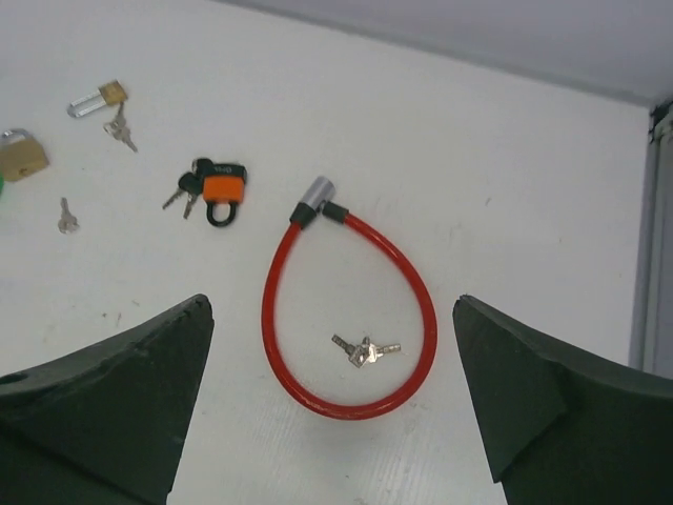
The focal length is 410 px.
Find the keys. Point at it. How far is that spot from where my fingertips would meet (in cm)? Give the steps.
Where the fingertips would meet: pixel (334, 304), depth ~ 14.9 cm
Keys: pixel (362, 349), depth ~ 39.6 cm
Ahead = object depth - fingertip depth = 39.6 - 14.9 = 24.7 cm
Right of the fingertips ~ 2.5 cm
Down from the fingertips ~ 7.3 cm
Total distance = sqrt(ahead**2 + right**2 + down**2) = sqrt(24.7**2 + 2.5**2 + 7.3**2) = 25.9 cm
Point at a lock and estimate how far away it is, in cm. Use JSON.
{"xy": [315, 195], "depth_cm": 44.1}
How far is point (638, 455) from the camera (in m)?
0.060
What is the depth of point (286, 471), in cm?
35.5
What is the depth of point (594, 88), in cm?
53.5
